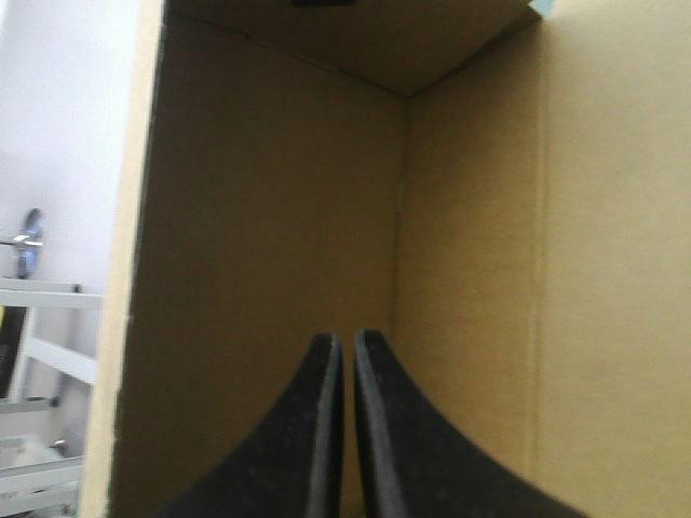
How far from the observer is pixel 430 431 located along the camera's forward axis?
0.077 m

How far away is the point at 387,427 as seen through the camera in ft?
0.257

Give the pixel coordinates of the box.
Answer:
[271,216]

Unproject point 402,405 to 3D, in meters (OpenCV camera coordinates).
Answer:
(0.010, 0.027, 0.085)

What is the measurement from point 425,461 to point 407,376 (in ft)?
0.085

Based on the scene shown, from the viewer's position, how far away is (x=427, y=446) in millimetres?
73

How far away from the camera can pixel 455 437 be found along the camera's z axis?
76 millimetres

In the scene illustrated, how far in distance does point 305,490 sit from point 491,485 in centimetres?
2.2

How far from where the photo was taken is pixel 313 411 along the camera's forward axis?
3.28 inches

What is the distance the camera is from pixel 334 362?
0.330ft

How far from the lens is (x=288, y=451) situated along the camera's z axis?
0.238 ft

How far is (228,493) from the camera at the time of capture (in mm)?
63

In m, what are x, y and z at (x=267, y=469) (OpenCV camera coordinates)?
(-0.009, 0.030, 0.068)
